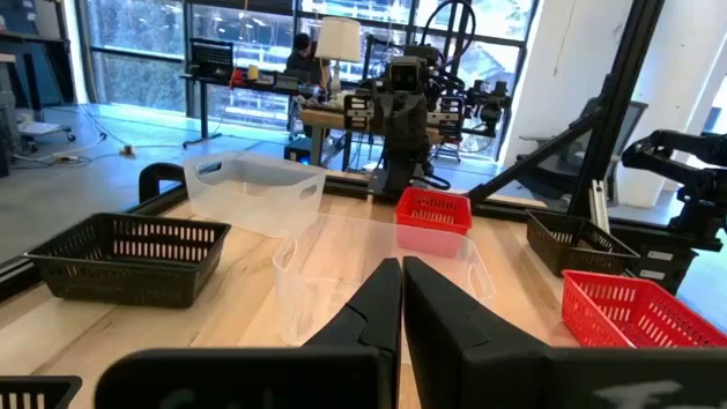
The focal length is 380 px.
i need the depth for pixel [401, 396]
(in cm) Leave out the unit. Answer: 29.9
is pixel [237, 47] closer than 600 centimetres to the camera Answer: Yes.
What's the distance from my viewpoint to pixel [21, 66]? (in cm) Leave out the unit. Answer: 361.2
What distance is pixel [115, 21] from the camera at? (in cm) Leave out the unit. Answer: 425.1
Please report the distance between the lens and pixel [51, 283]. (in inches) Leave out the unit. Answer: 13.5
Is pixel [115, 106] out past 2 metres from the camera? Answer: Yes.
